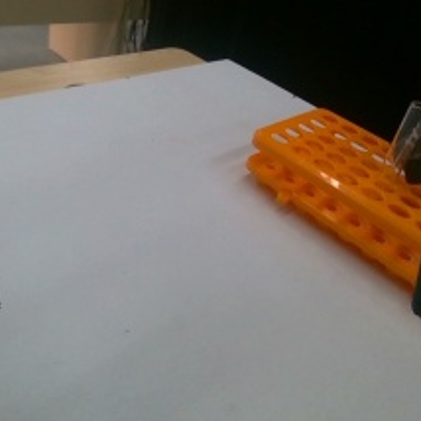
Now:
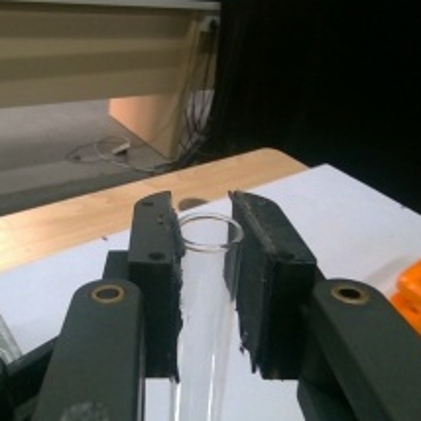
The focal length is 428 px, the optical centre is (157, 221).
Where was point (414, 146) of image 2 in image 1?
[337, 66]
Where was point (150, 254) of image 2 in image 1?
on the gripper
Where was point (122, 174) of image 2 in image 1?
hidden
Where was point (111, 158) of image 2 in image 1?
hidden
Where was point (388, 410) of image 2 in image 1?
on the gripper
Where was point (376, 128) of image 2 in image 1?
[304, 50]
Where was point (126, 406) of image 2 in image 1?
on the gripper
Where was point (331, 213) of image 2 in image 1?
[219, 97]
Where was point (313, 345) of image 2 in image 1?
on the gripper
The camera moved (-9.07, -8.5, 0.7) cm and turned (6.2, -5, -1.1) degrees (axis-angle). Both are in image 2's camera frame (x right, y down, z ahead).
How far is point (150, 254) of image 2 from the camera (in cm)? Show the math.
Match in image 1: it moves with the camera, so can't triangulate
Estimated depth ~ 8.2 cm
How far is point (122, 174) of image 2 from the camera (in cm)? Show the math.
Match in image 1: hidden, so can't triangulate
Estimated depth ~ 190.4 cm
